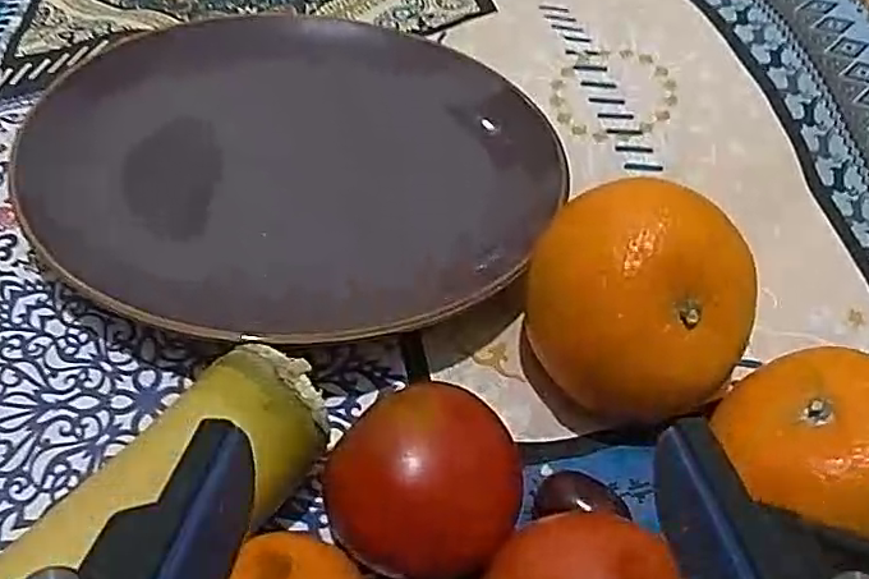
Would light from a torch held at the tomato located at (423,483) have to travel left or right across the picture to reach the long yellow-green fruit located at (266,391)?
Left.
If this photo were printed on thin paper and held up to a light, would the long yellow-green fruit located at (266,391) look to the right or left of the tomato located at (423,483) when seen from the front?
Left.
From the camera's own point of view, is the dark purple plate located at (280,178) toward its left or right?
Left.
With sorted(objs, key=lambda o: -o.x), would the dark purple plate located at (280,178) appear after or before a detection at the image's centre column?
After.
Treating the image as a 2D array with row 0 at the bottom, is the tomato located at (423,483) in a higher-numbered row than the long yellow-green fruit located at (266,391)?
No.
